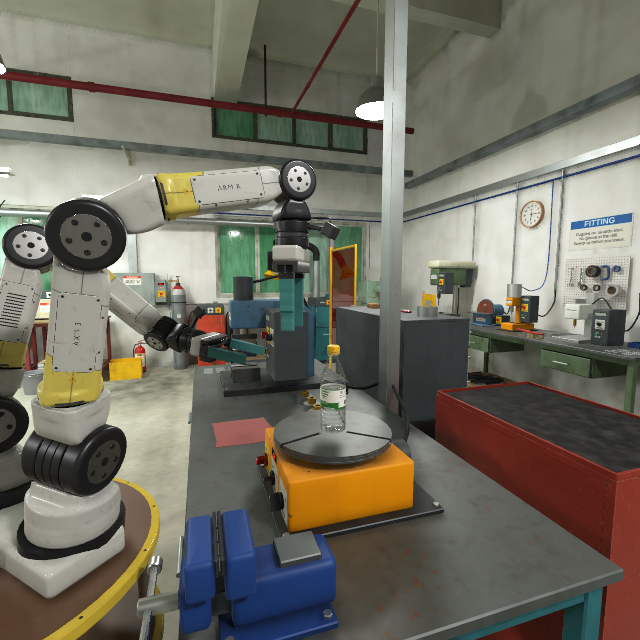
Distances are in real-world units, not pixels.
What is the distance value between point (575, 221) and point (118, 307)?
4.33 meters

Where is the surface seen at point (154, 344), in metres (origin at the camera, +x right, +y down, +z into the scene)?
(-0.446, 0.066, 1.012)

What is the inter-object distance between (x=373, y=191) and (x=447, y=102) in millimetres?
1788

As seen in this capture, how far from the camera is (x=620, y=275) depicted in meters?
3.41

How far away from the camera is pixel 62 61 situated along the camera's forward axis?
5.26m

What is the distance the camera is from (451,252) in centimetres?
570.7

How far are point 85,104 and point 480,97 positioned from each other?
5530 millimetres

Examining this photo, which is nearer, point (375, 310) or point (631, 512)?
point (631, 512)

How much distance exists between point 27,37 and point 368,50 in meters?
4.81

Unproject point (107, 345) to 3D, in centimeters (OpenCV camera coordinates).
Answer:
(-319.7, 38.4, 565.1)

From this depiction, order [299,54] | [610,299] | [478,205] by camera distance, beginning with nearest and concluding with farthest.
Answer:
[610,299] → [478,205] → [299,54]

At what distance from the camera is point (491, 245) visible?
492.4cm

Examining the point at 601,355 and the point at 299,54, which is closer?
the point at 601,355

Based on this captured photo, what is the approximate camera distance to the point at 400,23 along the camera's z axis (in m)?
1.47

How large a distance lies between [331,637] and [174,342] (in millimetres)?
716

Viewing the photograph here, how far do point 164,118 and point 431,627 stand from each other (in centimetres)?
673.5

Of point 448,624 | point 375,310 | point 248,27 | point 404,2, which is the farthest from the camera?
point 248,27

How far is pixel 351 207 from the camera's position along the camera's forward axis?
22.224 ft

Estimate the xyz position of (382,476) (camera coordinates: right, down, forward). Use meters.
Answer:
(0.140, 0.352, 0.844)

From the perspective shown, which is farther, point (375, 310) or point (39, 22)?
point (39, 22)

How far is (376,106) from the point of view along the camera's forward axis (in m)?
3.70

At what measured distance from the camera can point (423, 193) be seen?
6362mm

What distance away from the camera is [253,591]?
55.1 centimetres
